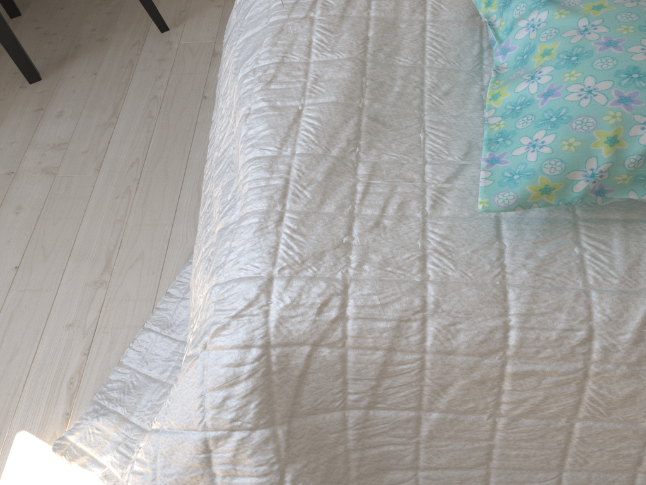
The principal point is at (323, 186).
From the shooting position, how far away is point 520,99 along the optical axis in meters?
0.62

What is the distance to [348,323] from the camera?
0.58 meters

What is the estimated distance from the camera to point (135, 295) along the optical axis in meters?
1.18

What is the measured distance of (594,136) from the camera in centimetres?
55

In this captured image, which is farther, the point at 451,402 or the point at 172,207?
the point at 172,207

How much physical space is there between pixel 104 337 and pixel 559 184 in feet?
3.08

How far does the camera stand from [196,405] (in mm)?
603

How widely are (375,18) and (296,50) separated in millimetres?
124

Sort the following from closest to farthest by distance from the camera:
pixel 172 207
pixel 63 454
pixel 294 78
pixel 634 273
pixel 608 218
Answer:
pixel 634 273
pixel 608 218
pixel 294 78
pixel 63 454
pixel 172 207

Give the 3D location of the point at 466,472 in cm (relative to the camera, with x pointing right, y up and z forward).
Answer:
(16, -32, 63)

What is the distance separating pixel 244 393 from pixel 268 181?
24 centimetres

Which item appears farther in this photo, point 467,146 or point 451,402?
point 467,146

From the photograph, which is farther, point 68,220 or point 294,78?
point 68,220

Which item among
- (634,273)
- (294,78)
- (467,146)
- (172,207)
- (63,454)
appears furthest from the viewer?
(172,207)

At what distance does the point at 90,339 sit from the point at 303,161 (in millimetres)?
718

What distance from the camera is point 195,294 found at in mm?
819

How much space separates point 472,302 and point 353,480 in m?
0.24

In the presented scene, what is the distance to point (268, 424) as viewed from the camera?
0.58m

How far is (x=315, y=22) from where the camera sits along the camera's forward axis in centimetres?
81

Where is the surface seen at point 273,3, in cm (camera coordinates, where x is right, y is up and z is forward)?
(-8, 28, 85)

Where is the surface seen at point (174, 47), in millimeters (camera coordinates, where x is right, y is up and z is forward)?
(-444, 414, 1664)

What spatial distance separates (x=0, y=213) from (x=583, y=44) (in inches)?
51.8

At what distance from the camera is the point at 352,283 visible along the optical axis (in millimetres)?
588
